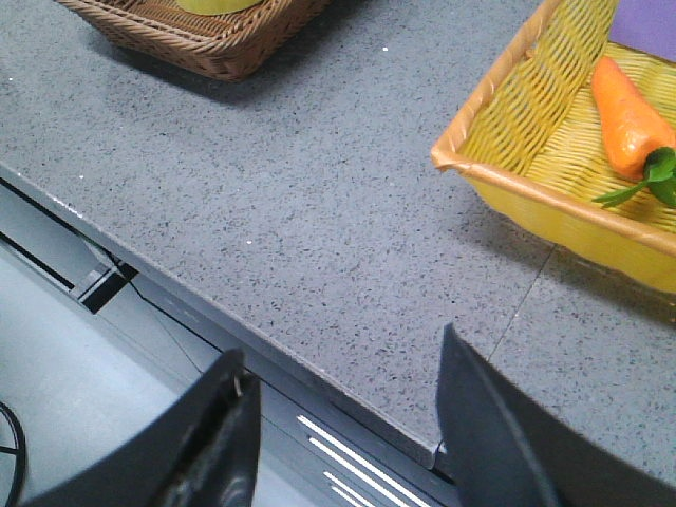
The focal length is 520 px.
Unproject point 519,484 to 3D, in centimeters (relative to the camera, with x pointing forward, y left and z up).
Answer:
(6.9, -2.4, -3.2)

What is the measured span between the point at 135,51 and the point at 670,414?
0.533 m

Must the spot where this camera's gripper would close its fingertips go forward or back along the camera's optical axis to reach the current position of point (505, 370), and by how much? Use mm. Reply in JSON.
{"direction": "forward", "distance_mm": 181}

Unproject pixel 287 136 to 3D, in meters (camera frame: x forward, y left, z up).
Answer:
(0.431, 0.039, 0.087)

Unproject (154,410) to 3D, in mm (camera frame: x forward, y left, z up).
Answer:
(1159, 398, -374)

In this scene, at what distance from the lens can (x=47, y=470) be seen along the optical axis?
3.630 ft

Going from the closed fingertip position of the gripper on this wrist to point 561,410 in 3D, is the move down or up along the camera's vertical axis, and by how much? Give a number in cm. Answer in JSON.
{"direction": "down", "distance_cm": 5.9}

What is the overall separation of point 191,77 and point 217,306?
0.254 m

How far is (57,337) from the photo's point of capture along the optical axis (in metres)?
1.298

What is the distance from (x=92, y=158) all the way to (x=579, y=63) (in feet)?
1.318

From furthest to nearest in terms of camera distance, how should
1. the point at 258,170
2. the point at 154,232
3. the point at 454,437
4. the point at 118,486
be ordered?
the point at 258,170 → the point at 154,232 → the point at 454,437 → the point at 118,486

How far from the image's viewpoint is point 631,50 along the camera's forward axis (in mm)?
440

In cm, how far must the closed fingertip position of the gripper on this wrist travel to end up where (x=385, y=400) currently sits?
18.8

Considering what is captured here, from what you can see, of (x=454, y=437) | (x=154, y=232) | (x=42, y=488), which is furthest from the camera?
(x=42, y=488)

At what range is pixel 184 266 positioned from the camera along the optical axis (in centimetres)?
36.2

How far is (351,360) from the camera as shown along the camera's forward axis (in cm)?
30.9

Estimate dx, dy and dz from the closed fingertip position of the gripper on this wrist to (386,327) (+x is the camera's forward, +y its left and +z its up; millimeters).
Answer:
(204, -29, -21)

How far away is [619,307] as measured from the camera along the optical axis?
1.030ft

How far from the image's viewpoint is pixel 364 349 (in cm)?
31.3

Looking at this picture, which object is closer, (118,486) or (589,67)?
(118,486)

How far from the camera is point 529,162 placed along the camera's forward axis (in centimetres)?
36.6

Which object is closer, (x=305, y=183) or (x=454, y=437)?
(x=454, y=437)

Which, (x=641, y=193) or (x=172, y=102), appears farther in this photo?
(x=172, y=102)

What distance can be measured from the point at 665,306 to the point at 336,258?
202 mm

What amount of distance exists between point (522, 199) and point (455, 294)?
8.0 centimetres

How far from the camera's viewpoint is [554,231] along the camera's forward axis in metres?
0.299
